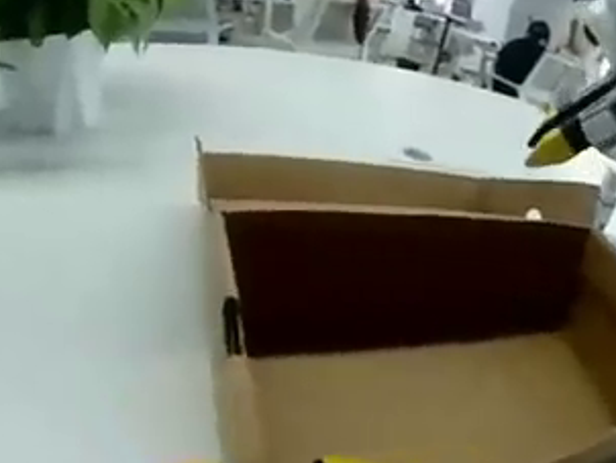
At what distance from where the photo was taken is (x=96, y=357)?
221 millimetres

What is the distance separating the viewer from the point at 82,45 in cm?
41.1

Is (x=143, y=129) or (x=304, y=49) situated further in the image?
(x=304, y=49)

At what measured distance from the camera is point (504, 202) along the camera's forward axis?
1.327 ft

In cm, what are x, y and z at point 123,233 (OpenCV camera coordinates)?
(-14.6, 0.0, 32.1)

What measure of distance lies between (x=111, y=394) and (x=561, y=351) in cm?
32.7

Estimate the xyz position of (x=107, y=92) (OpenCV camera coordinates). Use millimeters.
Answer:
(-304, -223, 595)

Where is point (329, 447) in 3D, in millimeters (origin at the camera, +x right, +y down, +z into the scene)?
(13, 111, 204)

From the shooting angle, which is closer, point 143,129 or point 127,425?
point 127,425

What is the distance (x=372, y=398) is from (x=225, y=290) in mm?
120

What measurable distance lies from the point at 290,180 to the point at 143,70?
0.521m

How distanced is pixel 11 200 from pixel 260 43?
237.4cm

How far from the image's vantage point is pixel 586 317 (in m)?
0.291

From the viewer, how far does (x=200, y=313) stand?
10.60 inches

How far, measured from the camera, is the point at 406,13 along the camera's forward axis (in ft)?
14.973

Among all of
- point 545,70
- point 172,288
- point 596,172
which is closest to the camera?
point 172,288

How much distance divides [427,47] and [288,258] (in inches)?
193.69

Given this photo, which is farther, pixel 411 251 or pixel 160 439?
pixel 411 251

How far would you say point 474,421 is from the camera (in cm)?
23.1

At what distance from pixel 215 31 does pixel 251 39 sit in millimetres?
252

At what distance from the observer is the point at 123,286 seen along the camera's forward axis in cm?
27.4

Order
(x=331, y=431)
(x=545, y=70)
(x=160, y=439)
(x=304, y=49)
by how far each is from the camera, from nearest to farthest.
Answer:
(x=160, y=439)
(x=331, y=431)
(x=304, y=49)
(x=545, y=70)

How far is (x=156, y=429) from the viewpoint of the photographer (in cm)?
19.4
